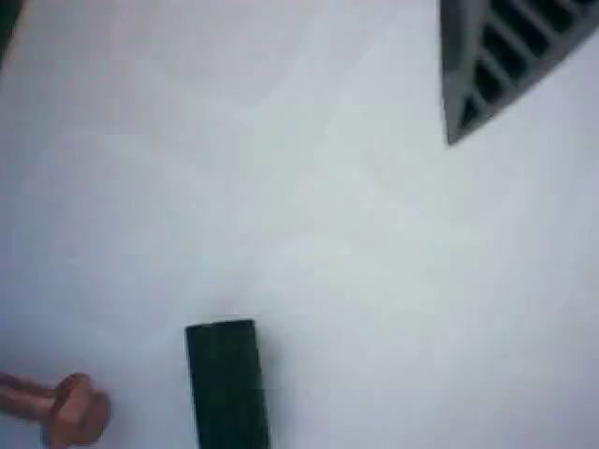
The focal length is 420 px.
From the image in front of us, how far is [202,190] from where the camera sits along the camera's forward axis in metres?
0.234

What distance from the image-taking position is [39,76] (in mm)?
219

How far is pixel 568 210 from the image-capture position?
24.8 cm

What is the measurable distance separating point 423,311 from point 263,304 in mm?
94

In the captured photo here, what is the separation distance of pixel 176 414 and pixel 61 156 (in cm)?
15.9

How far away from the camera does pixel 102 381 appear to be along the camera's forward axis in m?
0.245

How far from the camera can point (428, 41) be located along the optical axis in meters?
0.232

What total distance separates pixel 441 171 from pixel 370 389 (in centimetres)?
13.5

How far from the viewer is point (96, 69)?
0.724 feet

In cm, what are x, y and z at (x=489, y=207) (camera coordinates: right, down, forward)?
(11.4, -0.7, 24.5)

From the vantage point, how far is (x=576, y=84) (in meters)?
0.239

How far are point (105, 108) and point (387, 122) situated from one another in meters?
0.152

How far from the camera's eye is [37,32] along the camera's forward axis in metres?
0.215

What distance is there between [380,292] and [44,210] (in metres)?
0.191

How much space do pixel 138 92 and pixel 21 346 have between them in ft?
0.511

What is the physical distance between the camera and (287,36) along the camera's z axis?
226 millimetres

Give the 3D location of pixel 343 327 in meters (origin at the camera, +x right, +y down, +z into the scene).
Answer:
(0.031, 0.064, 0.250)

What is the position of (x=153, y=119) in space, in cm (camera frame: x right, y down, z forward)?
(-7.3, -5.3, 22.7)
